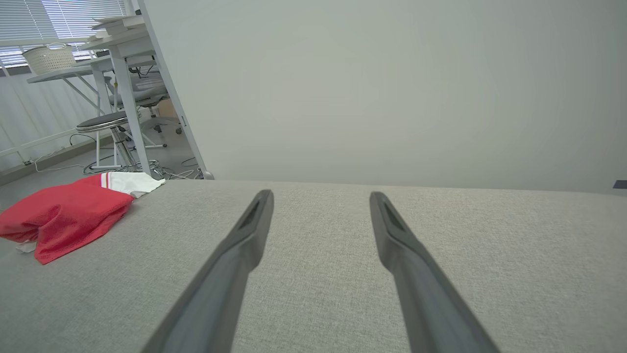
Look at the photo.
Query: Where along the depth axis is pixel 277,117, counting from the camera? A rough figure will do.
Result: 68 cm.
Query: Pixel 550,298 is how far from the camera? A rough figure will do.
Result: 20 cm.
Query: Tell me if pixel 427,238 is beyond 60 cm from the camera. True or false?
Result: False.
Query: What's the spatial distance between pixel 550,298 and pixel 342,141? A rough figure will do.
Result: 50 cm.
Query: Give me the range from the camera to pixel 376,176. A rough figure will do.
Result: 65 cm.
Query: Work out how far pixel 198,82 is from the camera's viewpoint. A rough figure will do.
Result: 72 cm.
